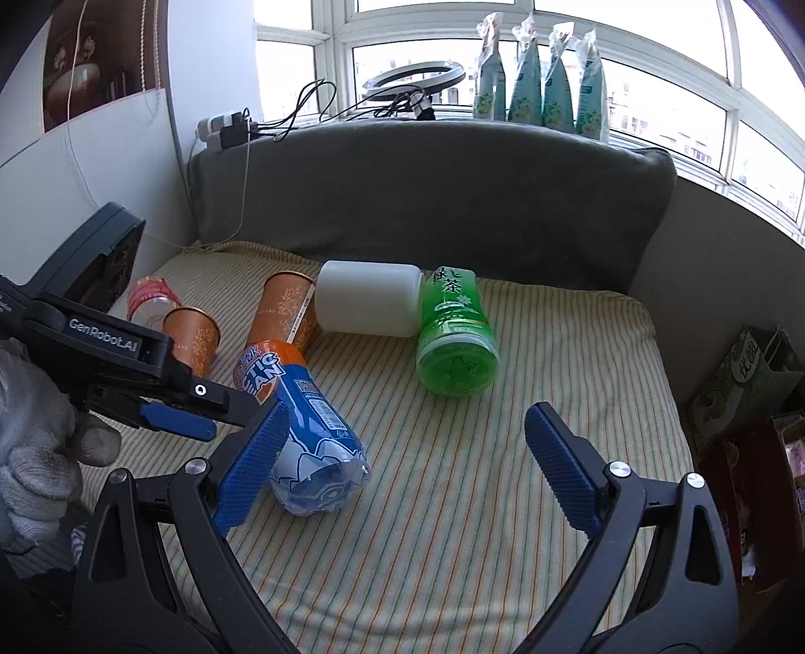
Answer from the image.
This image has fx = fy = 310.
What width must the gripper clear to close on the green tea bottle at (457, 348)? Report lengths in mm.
About 58 millimetres across.
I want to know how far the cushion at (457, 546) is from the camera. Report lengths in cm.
Maybe 15.7 centimetres.
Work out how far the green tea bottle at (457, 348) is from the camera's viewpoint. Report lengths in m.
Its depth is about 0.222 metres.
